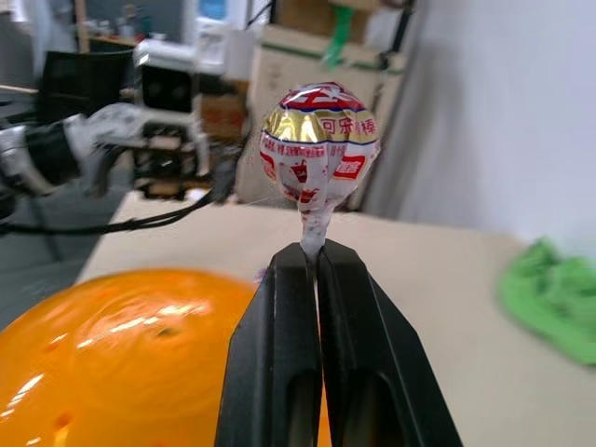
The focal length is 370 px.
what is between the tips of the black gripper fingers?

the stick end of a wrapped lollipop is between the gripper fingers.

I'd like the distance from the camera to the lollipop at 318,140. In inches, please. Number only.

3.5

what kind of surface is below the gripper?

it's a plain, light-coloured tabletop.

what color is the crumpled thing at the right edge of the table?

green

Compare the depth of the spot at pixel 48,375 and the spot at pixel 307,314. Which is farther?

spot at pixel 48,375

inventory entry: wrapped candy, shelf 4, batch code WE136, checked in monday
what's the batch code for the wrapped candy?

batch code WE136

